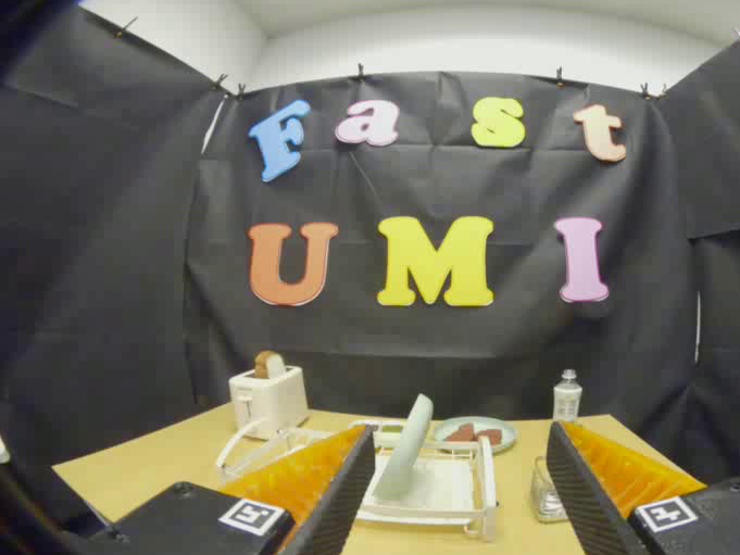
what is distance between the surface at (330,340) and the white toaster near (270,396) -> 14.7 inches.
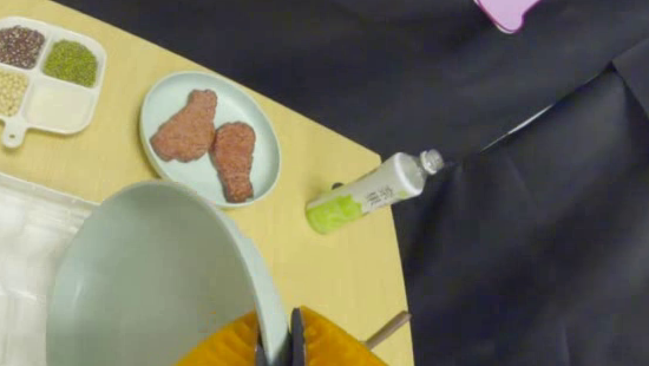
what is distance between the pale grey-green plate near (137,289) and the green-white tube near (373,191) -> 13.2 inches.
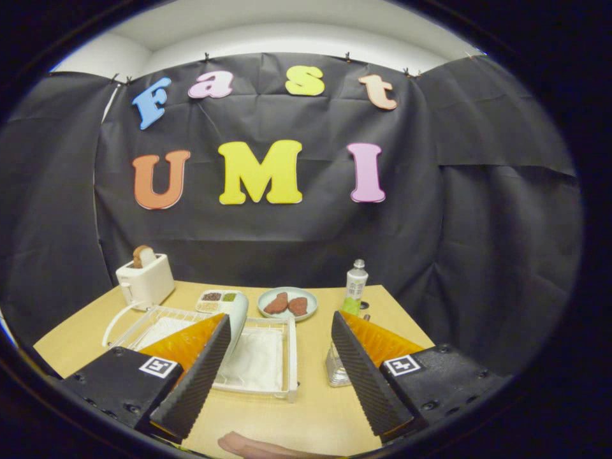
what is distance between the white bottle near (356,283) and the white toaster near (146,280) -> 24.2 inches.
